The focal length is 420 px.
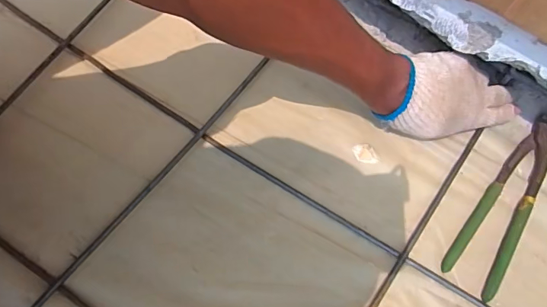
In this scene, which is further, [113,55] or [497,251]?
[113,55]

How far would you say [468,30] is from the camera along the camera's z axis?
0.409m

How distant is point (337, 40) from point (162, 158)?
0.257 metres

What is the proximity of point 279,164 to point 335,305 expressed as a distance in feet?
0.542

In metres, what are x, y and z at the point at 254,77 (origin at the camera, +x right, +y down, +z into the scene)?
(-0.022, -0.092, 0.518)

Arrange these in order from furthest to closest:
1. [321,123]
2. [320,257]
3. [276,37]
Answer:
[321,123], [320,257], [276,37]

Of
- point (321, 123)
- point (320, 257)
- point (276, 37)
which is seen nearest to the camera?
point (276, 37)

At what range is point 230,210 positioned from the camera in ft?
1.549

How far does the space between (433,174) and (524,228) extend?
10.8 cm

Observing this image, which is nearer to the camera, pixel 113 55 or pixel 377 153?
pixel 377 153

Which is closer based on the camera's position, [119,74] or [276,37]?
[276,37]

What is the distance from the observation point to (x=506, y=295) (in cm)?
43.5

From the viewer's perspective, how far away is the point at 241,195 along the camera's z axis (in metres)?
0.479

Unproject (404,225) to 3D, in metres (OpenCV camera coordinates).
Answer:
(0.144, 0.079, 0.463)

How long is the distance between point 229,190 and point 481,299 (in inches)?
11.43

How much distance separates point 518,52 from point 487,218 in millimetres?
182

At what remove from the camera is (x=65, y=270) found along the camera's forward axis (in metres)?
0.447

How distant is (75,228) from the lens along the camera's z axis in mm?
463

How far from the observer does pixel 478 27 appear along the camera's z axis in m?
0.399

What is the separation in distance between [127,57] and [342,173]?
303 millimetres

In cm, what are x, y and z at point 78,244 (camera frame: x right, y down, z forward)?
(-20.8, 9.8, 45.6)

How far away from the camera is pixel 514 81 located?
50.5cm

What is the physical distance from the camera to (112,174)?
483mm
